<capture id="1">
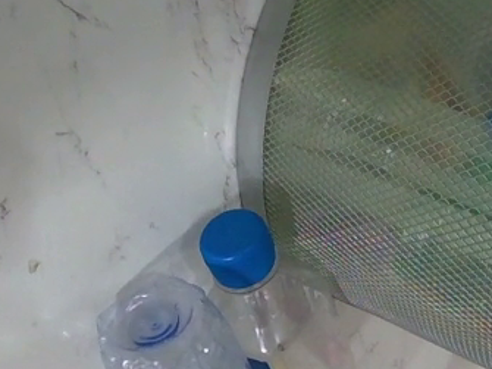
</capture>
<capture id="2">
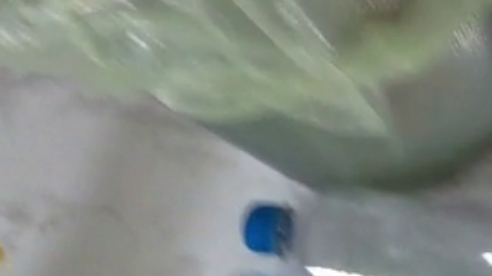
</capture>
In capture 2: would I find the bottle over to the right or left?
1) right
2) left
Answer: 1) right
